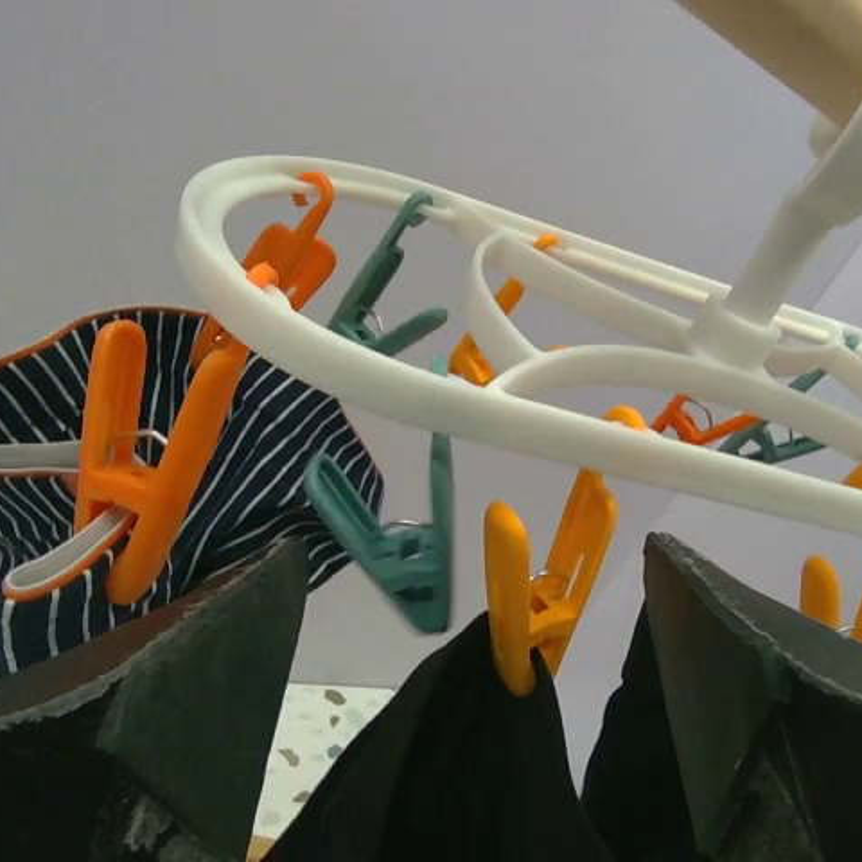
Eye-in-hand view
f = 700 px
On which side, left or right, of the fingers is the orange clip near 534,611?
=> right
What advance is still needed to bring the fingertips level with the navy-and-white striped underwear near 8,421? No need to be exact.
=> 6 centimeters
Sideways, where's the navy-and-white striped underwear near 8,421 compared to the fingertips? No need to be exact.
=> left 14 centimeters
